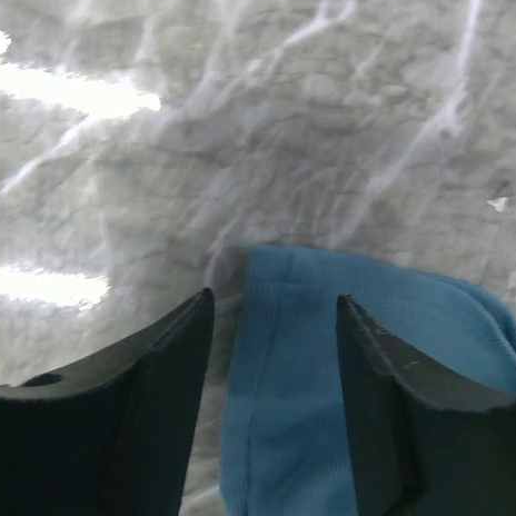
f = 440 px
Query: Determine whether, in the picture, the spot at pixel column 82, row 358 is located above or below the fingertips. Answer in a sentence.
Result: In the picture, the spot at pixel column 82, row 358 is below the fingertips.
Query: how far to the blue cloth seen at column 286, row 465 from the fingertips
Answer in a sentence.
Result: The straight-line distance between the gripper tips and the blue cloth seen at column 286, row 465 is 69 mm.
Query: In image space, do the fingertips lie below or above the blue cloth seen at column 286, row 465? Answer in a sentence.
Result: In the 2D image, the fingertips are above the blue cloth seen at column 286, row 465.
